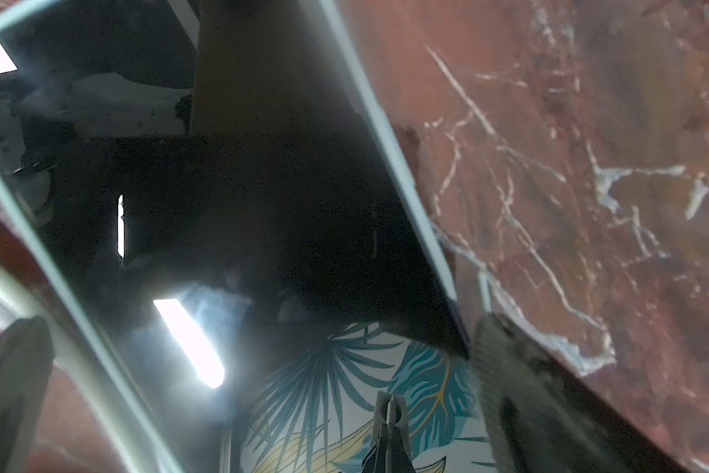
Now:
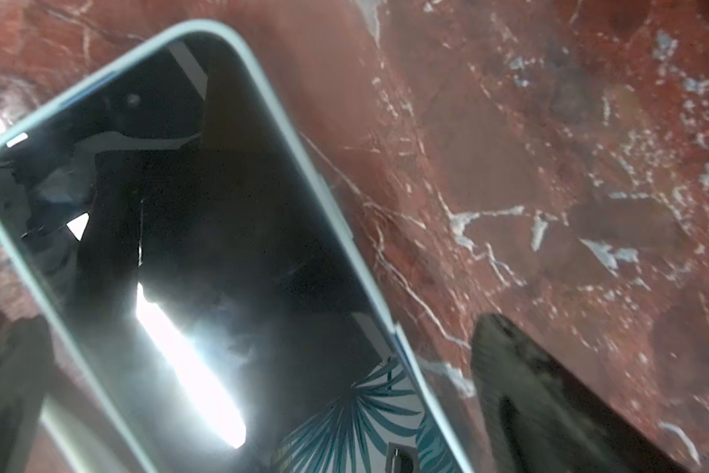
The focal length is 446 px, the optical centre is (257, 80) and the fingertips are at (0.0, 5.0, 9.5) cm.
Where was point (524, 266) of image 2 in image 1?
[672, 236]
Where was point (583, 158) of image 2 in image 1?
out of view
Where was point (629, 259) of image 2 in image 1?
out of view
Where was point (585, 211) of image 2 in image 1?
out of view
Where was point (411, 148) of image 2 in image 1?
[564, 84]
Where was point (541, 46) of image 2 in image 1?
out of view
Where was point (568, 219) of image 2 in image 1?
out of view
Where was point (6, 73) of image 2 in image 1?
out of view
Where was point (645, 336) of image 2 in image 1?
out of view
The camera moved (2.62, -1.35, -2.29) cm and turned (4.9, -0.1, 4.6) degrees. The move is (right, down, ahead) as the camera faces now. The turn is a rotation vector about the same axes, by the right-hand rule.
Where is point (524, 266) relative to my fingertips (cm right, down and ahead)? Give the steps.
Same point in image 1: (672, 236)
Lens distortion: small
Corrected for the turn = (672, 236) rotated by (-4.9, 0.1, -4.6) degrees = (700, 245)
Shift in x = 700 − 524 = 176 px
Pixels from centre = 700 − 257 = 443 px
Depth = (focal length × move right − pixels from centre × move ahead) ÷ shift = (446 × 2.62 − 443 × (-2.29)) ÷ 176 = (1168.52 − (-1014.47)) ÷ 176 = 2182.99 ÷ 176 = 12.4 cm
Right of the camera ≈ 7.4 cm
Down from the camera ≈ 4.8 cm
From the fingertips = (right, down, depth) − fingertips = (7.4, 4.8, 12.4) − (0.0, 5.0, 9.5) = (7.4, -0.2, 2.9) cm
Between the fingers? no
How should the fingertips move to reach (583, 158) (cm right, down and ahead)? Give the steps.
Same point in image 1: out of view, so can't triangulate
Depth ≈ 12.2 cm
Right of the camera = (x − centre x) × depth ÷ focal length = (583 − 257) × 12.2 ÷ 446 = 8.9 cm
Down from the camera = (y − centre y) × depth ÷ focal length = (158 − 80) × 12.2 ÷ 446 = 2.1 cm
From the fingertips = (right, down, depth) − fingertips = (8.9, 2.1, 12.2) − (0.0, 5.0, 9.5) = (8.9, -2.9, 2.7) cm
Between the fingers? no
